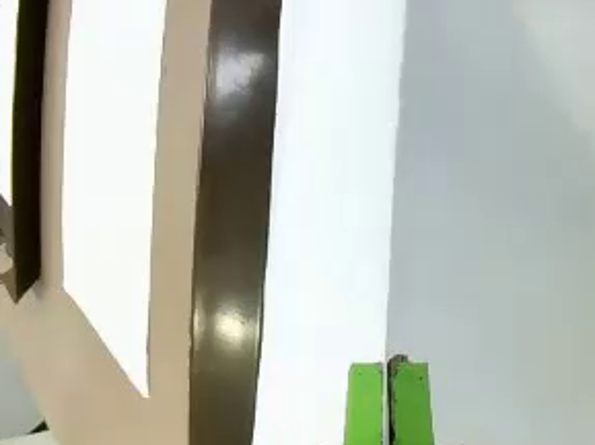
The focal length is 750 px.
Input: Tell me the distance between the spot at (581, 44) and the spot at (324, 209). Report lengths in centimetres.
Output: Around 12.5 cm, point to point.
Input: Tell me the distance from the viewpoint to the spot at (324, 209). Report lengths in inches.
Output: The depth is 10.8 in.
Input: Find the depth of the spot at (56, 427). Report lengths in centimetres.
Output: The spot at (56, 427) sits about 74.4 cm away.
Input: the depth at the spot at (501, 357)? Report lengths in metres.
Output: It's 0.202 m away.
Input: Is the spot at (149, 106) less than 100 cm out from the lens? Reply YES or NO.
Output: YES
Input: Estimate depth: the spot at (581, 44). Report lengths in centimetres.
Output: Somewhere near 17.1 cm.
